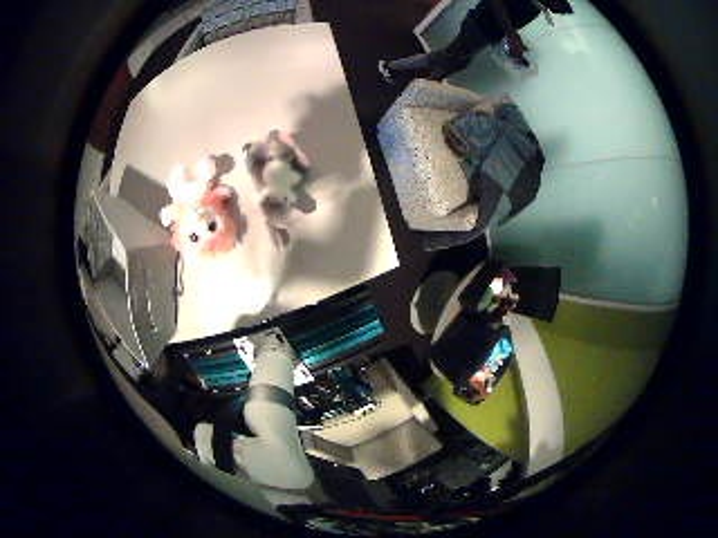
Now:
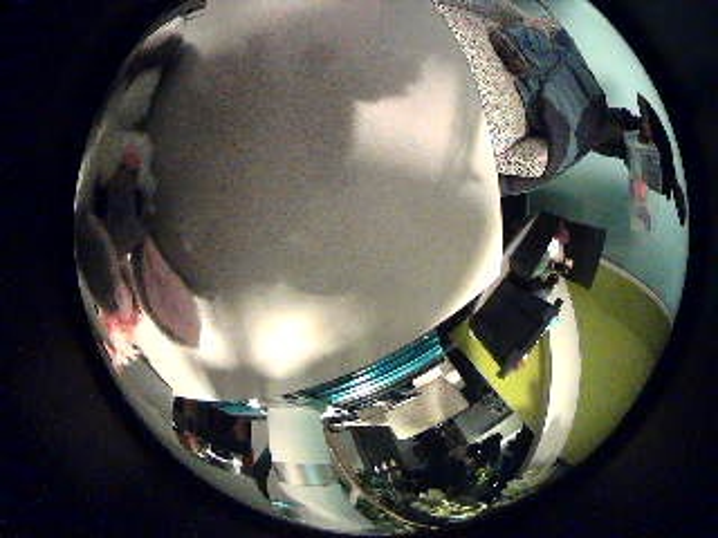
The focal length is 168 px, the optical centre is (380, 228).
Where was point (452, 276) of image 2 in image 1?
[368, 255]
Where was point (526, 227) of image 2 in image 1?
[472, 272]
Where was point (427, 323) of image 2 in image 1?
[360, 277]
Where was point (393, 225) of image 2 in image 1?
[347, 232]
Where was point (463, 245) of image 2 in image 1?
[371, 244]
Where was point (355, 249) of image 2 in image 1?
[336, 237]
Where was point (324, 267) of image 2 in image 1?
[327, 240]
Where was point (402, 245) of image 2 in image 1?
[349, 238]
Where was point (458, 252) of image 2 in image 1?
[370, 246]
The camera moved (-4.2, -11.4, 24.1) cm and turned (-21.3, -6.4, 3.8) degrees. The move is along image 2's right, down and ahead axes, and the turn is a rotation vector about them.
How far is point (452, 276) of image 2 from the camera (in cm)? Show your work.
Same point in image 1: (368, 255)
Lens distortion: small
With the camera's turn undone = (368, 255) rotated by (21.3, 6.4, -3.8) degrees = (387, 192)
Disparity in y = 192 - 276 = -84 px
Pixels from centre = 192 - 228 = -36 px
Depth = (focal length · move down - pixels from centre · move ahead) / disparity = (168 · (-11.4) - (-36) · 24.1) / (-84) = (-1915.2 - (-867.6)) / (-84) = -1047.6 / (-84) = 12.5 cm
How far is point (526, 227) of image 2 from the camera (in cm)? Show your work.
Same point in image 1: (472, 272)
Lens distortion: too large to triangulate
Depth by eye ≈ 67.5 cm
